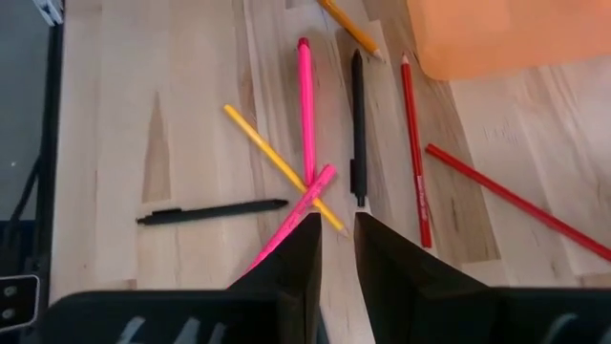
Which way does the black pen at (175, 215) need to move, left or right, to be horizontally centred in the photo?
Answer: right
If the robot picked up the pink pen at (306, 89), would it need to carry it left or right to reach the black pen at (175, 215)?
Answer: left
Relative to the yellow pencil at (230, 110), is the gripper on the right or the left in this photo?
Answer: right
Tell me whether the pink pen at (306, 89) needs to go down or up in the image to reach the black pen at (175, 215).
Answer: down
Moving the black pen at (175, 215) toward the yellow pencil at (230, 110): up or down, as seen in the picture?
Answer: up
